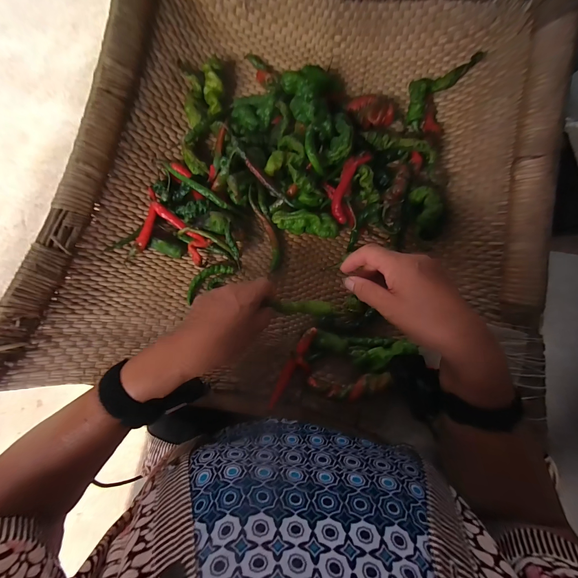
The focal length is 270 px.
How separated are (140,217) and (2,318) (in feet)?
0.655

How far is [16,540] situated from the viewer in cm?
19.5

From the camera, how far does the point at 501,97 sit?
36.8cm

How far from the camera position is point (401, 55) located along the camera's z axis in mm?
432

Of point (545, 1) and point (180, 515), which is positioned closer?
point (180, 515)

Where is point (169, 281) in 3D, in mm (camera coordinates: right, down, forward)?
(-173, -11, 398)

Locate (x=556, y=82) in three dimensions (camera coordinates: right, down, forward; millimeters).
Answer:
(310, -239, 319)

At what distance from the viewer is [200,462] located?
23.6cm

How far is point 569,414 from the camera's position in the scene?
2.671 ft

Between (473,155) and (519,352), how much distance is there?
0.882 feet

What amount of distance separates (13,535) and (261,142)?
0.481m

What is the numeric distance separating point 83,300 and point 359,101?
479mm

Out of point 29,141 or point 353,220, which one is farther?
point 29,141

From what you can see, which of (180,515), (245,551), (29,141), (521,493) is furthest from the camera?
(29,141)

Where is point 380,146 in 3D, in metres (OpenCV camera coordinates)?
(0.135, -0.210, 0.406)

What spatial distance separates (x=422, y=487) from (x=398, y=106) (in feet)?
1.667

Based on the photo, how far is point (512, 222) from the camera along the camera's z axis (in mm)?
334

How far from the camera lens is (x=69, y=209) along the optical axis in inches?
13.81

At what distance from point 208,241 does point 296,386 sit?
228 millimetres

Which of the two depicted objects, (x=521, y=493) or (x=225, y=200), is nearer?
(x=521, y=493)

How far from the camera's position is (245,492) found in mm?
206

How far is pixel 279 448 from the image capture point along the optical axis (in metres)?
0.252

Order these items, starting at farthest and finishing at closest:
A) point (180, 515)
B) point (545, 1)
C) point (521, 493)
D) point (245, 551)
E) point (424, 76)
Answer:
point (424, 76)
point (545, 1)
point (521, 493)
point (180, 515)
point (245, 551)
